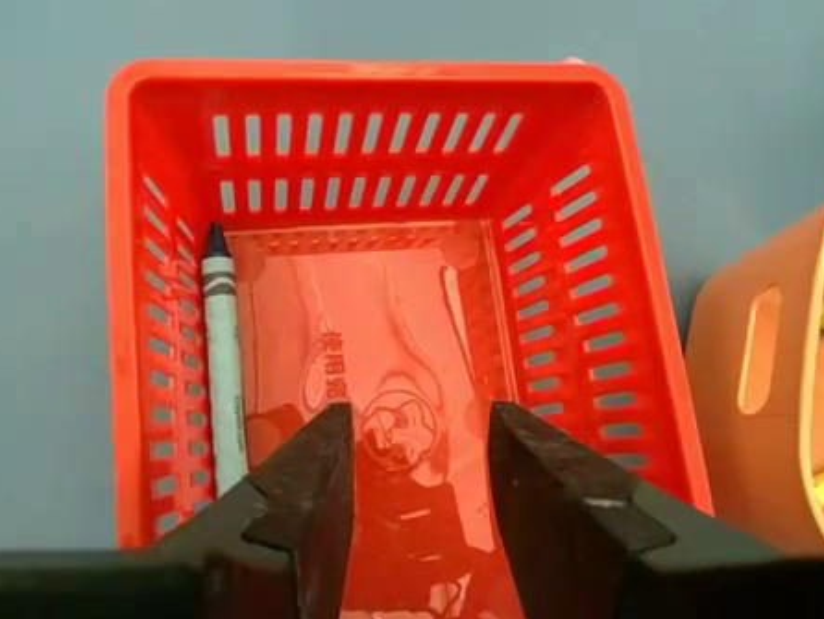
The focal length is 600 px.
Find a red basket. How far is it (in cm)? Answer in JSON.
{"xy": [422, 191], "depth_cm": 16.9}
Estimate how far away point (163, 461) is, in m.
0.118
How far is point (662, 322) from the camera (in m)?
0.128
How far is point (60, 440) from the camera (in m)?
0.156
